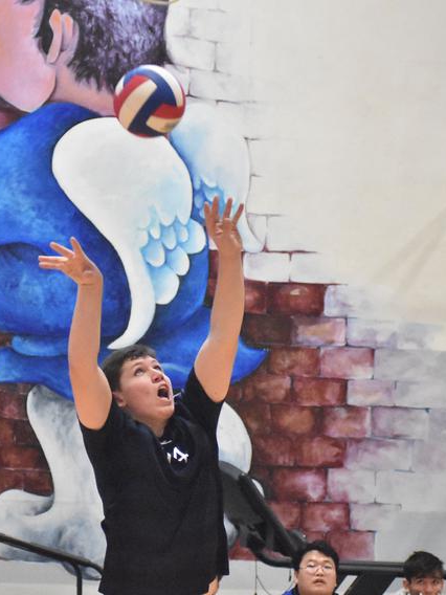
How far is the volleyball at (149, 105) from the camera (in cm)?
909.4
